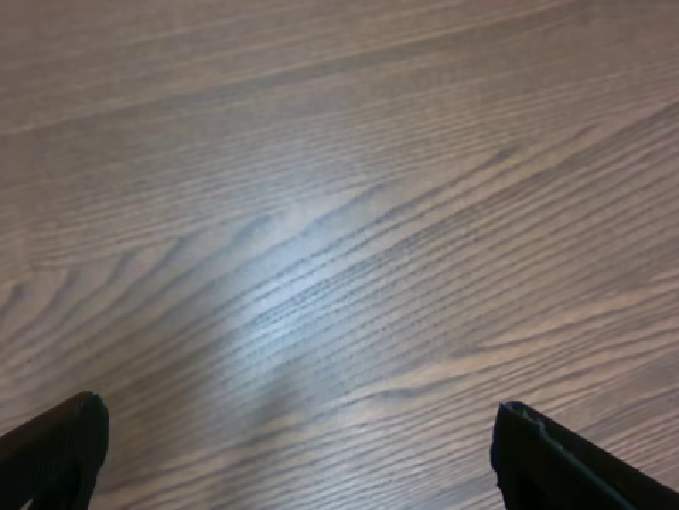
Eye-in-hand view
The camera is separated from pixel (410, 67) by thirty-three centimetres.
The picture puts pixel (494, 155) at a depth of thirty-three centimetres.
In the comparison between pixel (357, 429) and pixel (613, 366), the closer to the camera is pixel (357, 429).
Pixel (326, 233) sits twenty-nine centimetres from the camera.
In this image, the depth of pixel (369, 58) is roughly thirty-two centimetres.
